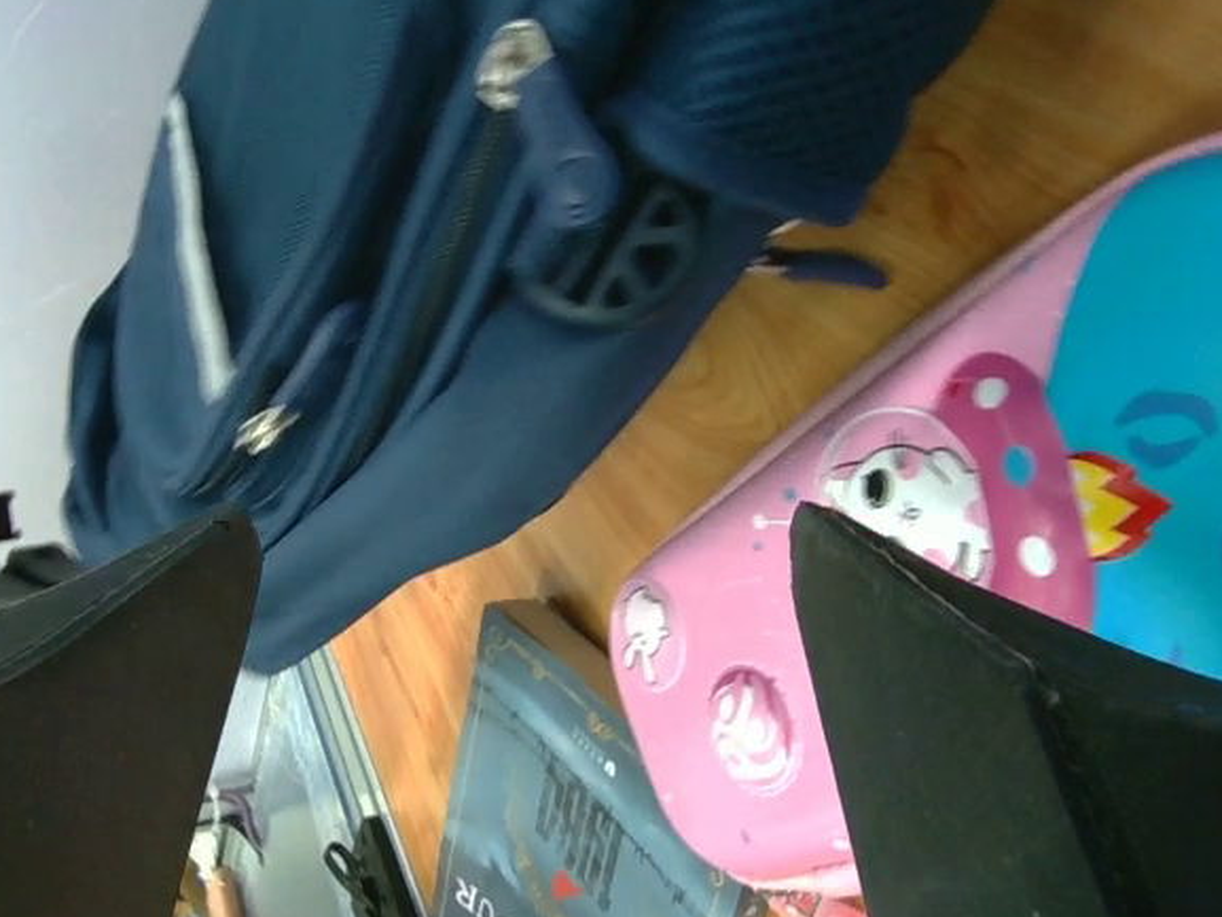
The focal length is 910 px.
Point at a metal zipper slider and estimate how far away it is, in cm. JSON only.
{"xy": [524, 85], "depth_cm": 15.4}
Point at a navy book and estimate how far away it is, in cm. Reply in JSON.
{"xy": [562, 848], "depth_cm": 34.3}
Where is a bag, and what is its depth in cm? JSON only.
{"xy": [486, 159], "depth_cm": 16.4}
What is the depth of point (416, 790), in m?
0.516
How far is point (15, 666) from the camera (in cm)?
8.0
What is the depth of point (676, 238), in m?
0.158
